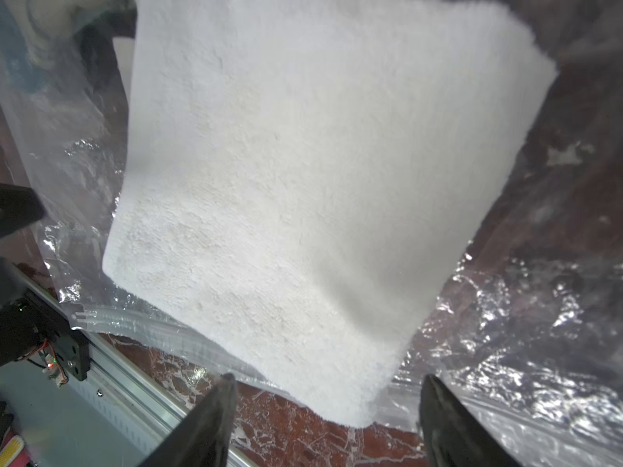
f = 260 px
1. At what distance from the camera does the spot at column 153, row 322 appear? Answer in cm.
27.4
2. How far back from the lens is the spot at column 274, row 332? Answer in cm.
15.4
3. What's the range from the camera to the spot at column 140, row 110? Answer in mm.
145
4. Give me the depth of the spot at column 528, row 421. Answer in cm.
13.4
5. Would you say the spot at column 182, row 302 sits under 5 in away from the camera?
No
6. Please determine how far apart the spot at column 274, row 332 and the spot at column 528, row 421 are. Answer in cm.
14.7
